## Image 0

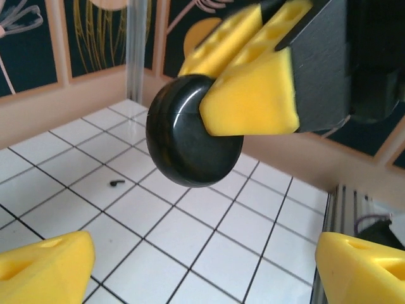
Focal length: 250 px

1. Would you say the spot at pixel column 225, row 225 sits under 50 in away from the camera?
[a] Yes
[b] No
[a] Yes
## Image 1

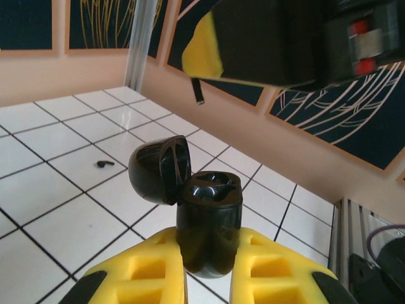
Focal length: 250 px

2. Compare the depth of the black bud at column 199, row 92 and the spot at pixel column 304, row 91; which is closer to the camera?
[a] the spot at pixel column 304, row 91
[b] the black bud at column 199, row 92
[a] the spot at pixel column 304, row 91
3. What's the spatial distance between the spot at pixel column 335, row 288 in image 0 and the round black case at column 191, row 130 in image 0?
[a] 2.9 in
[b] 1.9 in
[a] 2.9 in
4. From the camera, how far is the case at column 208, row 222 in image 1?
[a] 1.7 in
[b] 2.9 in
[b] 2.9 in
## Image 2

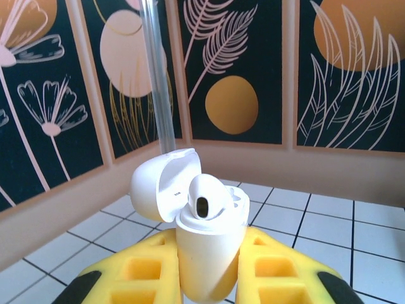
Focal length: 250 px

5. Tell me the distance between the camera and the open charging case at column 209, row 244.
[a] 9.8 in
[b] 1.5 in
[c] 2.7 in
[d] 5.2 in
[c] 2.7 in
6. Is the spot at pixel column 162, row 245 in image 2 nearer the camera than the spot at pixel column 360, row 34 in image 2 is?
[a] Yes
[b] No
[a] Yes
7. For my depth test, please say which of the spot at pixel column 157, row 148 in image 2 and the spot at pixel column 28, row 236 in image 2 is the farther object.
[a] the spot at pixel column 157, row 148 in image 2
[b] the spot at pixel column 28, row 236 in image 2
[a] the spot at pixel column 157, row 148 in image 2
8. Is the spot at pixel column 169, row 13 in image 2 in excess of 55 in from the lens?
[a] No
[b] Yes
[a] No
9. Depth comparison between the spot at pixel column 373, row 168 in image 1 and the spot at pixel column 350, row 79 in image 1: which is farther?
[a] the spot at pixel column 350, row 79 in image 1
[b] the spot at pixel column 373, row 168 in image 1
[b] the spot at pixel column 373, row 168 in image 1
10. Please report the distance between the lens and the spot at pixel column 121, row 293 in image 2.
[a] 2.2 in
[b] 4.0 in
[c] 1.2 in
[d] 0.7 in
[a] 2.2 in
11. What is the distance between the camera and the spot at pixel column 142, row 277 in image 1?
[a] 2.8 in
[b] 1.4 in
[a] 2.8 in
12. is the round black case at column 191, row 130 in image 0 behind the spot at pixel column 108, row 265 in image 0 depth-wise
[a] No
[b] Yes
[a] No
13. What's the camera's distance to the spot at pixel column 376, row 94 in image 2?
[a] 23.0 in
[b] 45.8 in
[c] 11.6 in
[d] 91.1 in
[a] 23.0 in
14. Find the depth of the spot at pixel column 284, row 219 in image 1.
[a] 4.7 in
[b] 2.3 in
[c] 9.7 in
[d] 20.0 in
[d] 20.0 in
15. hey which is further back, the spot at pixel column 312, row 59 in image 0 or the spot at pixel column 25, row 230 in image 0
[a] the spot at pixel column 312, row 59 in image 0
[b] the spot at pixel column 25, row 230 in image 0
[b] the spot at pixel column 25, row 230 in image 0
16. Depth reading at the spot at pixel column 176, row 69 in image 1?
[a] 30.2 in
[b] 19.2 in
[a] 30.2 in
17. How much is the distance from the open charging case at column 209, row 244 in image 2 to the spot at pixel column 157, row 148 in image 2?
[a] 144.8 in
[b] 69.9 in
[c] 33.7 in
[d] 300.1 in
[c] 33.7 in
